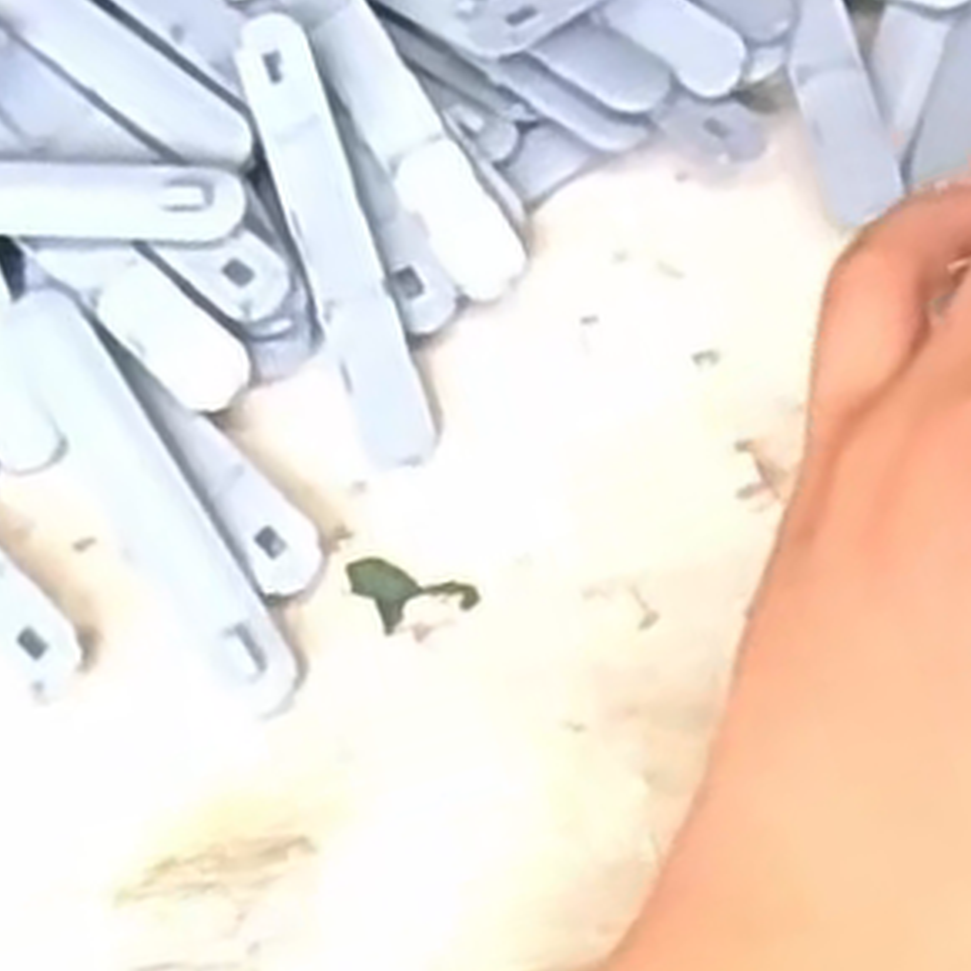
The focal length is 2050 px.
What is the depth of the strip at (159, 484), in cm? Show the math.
Edges: (22, 294), (277, 708)
True size ~ 8.9 cm
Apparent size = sqrt((277 - 22)**2 + (708 - 294)**2) = 486 px
Distance from the camera = focal length * true size / apparent size = 2050 * 8.9 / 486 = 37.5 cm
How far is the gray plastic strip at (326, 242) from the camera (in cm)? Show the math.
Edges: (257, 15), (409, 468)
True size ~ 9.1 cm
Apparent size = sqrt((409 - 257)**2 + (468 - 15)**2) = 478 px
Distance from the camera = focal length * true size / apparent size = 2050 * 9.1 / 478 = 39.0 cm
